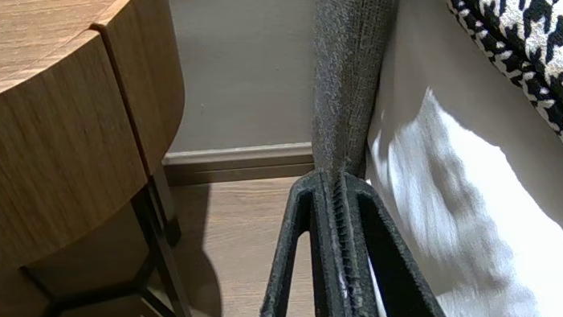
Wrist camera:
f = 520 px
| the point at <240, 26> depth estimate | 80.5 cm |
| shallower of the point at <394, 6> and the point at <532, 297> | The point at <532, 297> |
| depth at the point at <503, 312> | 28.8 cm |
